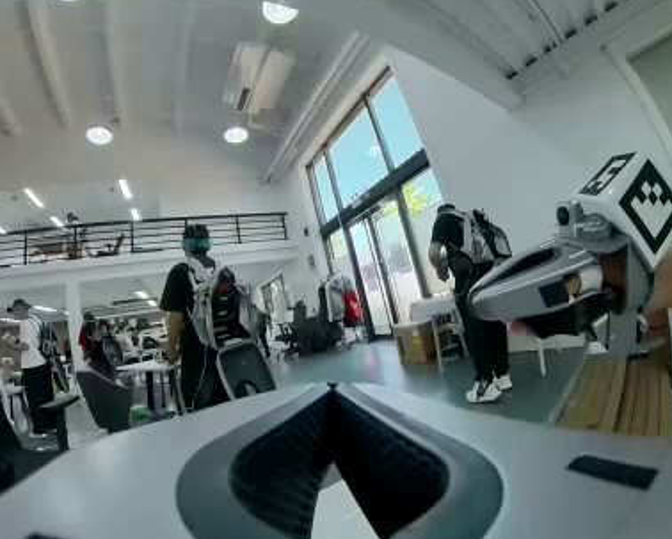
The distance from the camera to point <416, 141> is 3.63 m.
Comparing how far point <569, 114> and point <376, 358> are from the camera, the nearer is point <569, 114>.
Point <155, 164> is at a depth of 5.16 m.
